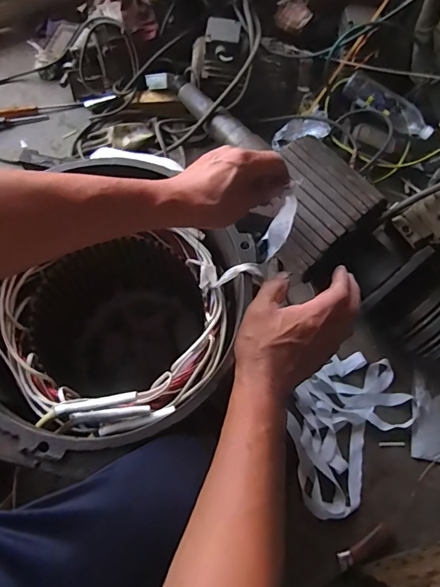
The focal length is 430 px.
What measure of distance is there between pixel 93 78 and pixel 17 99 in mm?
237

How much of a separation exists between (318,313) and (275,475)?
14.3cm

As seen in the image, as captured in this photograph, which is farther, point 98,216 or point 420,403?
point 420,403

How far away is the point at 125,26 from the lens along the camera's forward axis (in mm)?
1024

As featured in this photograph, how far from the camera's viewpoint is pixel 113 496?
38.6 cm

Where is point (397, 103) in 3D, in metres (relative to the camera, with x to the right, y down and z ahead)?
(0.433, -0.466, 1.033)

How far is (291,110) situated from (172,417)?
0.901 metres

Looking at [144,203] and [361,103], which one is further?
[361,103]

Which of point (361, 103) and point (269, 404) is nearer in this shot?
point (269, 404)

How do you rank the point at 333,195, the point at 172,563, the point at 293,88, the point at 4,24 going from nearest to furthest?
1. the point at 172,563
2. the point at 333,195
3. the point at 293,88
4. the point at 4,24

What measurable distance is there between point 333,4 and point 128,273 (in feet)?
2.763

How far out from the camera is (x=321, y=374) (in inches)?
36.05

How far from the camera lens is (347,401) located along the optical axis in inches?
35.64

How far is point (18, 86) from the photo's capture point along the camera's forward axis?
3.833ft

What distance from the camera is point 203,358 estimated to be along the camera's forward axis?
0.549m

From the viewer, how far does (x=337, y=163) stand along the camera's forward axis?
853mm

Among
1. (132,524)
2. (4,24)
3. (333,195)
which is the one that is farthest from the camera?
(4,24)

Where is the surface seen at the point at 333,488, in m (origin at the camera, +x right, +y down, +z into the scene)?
(0.216, 0.370, 0.849)

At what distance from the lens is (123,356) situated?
897mm

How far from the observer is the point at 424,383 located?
3.077 ft

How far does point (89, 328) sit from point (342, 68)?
854 millimetres

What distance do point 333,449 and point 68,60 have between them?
44.98 inches

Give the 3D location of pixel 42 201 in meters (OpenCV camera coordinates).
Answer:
(-0.133, -0.070, 0.319)
